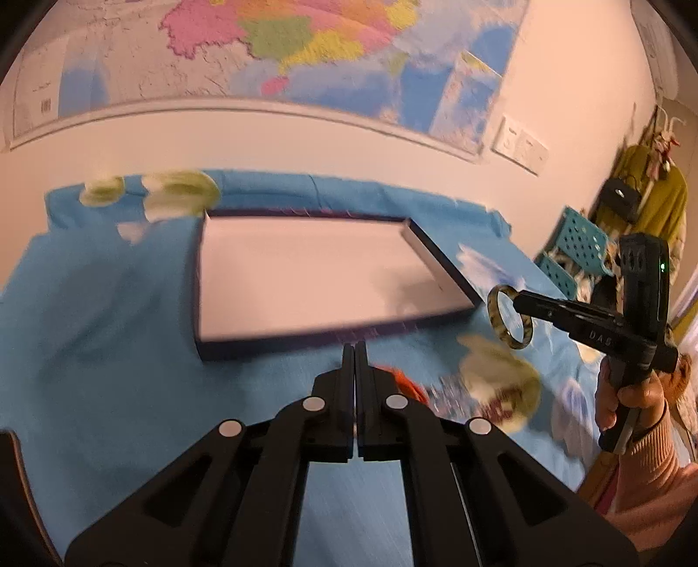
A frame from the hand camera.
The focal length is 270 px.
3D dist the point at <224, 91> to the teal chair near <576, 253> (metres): 1.14
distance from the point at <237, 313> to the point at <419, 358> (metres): 0.17
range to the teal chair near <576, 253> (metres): 0.75
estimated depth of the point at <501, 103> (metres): 0.40
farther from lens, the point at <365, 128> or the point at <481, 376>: point at <365, 128>
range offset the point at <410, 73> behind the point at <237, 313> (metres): 0.11
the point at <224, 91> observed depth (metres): 0.26
